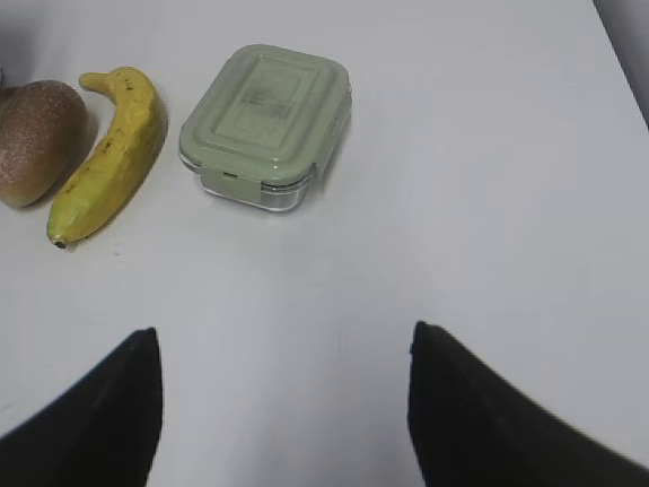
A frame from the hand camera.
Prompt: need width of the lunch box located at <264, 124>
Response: Roughly 11.1 cm

